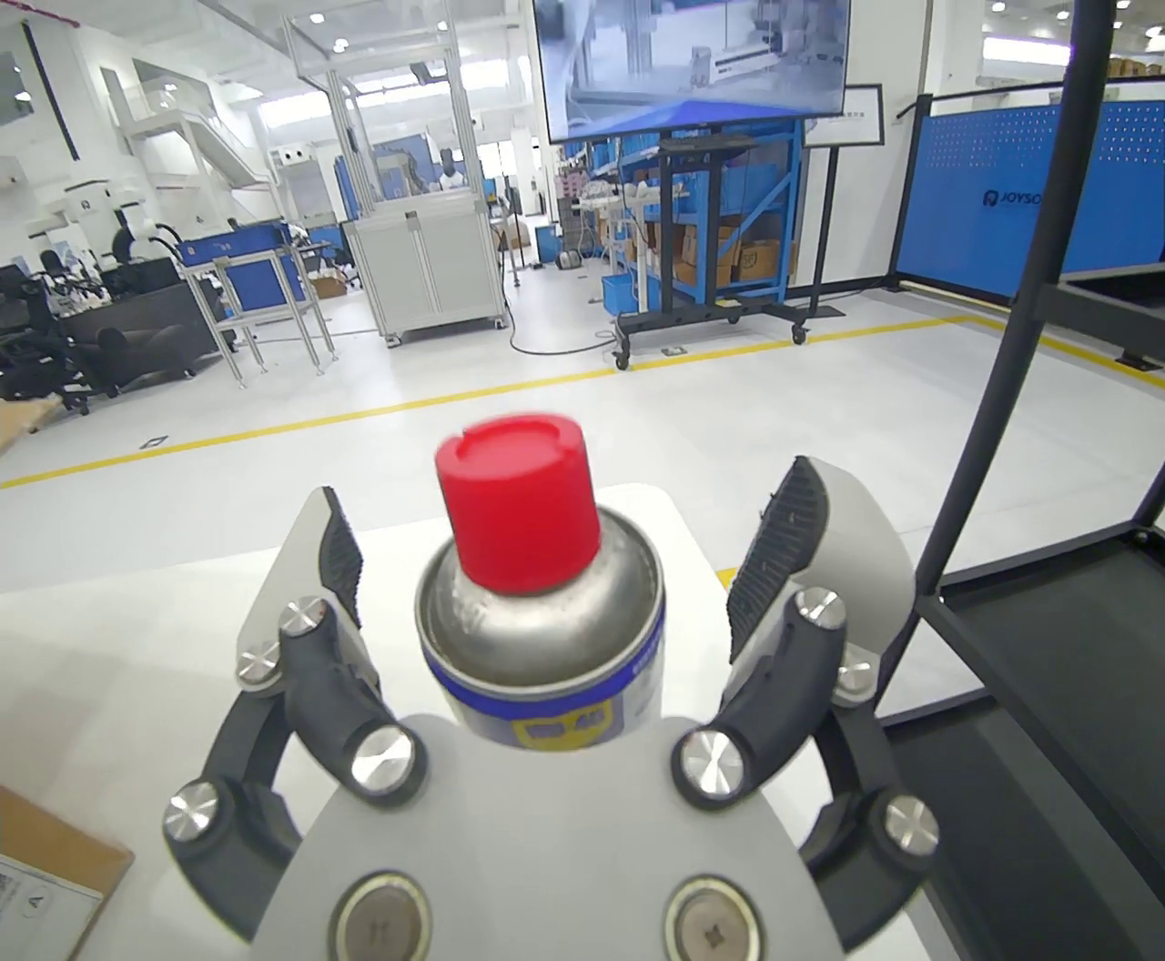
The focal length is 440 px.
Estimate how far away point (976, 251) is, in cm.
249.3
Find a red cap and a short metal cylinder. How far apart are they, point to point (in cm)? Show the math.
Red cap: at (515, 479), depth ≈ 8.2 cm
Short metal cylinder: at (564, 669), depth ≈ 9.2 cm
Difference across the image ≈ 4.2 cm
Depth difference = 9.2 − 8.2 = 1.0 cm
Straight-line distance = √(difference across the image² + depth difference²) = √(4.2² + 1.0²) = 4.3 cm
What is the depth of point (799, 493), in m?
0.089
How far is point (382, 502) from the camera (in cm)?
152.8
